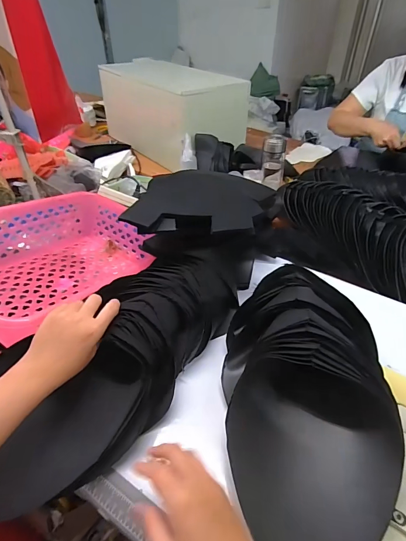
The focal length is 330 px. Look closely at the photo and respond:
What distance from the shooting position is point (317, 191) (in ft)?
2.72

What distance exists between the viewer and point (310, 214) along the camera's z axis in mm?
820

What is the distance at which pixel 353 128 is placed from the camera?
1.29 m

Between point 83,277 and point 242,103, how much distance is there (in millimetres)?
830

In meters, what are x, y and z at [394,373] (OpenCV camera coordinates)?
(0.271, 0.146, 0.474)

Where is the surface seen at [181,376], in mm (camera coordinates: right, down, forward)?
(-31, 156, 491)

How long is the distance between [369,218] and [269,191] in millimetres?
236

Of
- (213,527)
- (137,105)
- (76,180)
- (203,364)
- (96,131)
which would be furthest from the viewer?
(96,131)

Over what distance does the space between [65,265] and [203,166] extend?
0.59 metres

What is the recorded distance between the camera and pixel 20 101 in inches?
30.59

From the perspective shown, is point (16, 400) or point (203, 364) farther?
point (203, 364)

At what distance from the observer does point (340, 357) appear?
1.303ft

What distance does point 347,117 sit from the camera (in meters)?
1.31

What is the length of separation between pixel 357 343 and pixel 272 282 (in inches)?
6.24

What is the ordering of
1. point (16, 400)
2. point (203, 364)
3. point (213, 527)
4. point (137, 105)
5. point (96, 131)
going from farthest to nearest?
point (96, 131) → point (137, 105) → point (203, 364) → point (16, 400) → point (213, 527)

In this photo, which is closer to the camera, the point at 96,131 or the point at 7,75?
the point at 7,75

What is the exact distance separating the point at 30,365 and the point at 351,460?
364 mm

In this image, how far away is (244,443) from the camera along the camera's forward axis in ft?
1.24

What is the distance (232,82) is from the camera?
1.10 meters

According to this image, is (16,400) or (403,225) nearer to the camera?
(16,400)

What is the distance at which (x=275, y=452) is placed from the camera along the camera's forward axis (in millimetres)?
372

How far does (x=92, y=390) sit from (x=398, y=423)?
1.209 feet

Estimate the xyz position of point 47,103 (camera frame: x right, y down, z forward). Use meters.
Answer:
(-0.375, -0.405, 0.808)
